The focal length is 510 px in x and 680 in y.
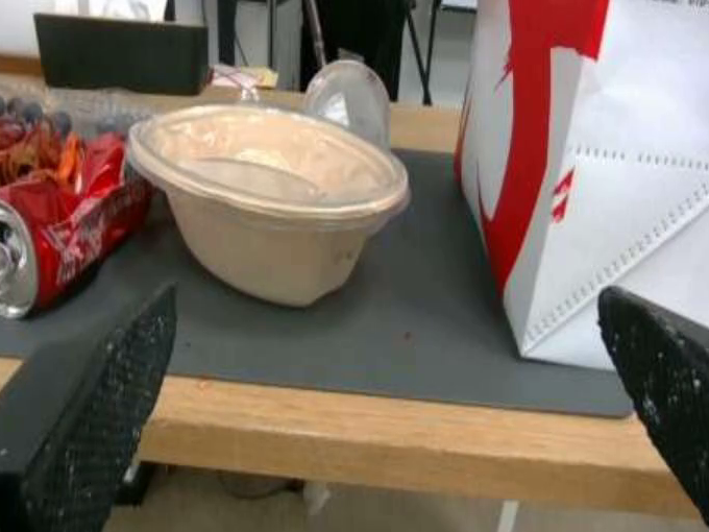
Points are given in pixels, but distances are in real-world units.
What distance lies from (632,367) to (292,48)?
247.4cm

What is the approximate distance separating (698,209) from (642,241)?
27 millimetres

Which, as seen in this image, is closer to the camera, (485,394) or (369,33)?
(485,394)

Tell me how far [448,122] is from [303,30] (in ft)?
6.72

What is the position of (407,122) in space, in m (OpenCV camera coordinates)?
(0.081, -0.166, 0.781)

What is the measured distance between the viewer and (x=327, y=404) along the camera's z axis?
0.26 meters

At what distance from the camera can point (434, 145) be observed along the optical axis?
0.69 m

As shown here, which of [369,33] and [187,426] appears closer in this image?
[187,426]

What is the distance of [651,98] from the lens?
9.52 inches

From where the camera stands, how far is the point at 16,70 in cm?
79.5

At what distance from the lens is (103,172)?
371 mm

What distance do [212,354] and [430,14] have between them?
2.56 metres

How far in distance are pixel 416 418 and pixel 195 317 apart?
0.486 feet

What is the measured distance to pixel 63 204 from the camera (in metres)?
0.33

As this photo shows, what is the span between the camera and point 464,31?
8.741 feet

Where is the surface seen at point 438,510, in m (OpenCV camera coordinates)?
(0.208, 0.454, 1.239)

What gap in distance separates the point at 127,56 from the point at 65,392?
770 millimetres

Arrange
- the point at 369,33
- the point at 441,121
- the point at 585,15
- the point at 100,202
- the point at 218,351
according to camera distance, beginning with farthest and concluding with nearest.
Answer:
the point at 369,33, the point at 441,121, the point at 100,202, the point at 218,351, the point at 585,15

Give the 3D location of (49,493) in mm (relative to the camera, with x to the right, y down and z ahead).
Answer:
(-44, 25, 71)

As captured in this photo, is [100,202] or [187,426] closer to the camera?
[187,426]

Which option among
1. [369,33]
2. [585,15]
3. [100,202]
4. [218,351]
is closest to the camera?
[585,15]

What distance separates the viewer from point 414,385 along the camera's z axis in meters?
0.27

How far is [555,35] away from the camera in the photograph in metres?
0.27
